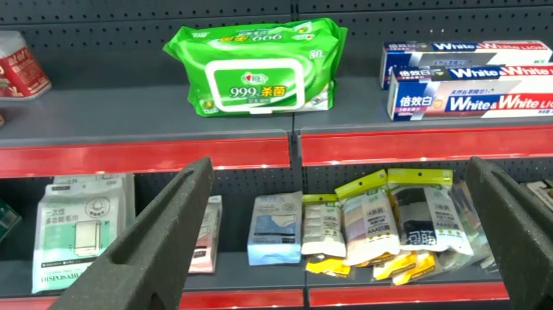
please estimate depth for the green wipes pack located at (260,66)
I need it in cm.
38.7 centimeters

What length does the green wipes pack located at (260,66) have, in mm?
184 millimeters

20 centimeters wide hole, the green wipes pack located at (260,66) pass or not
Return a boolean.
true

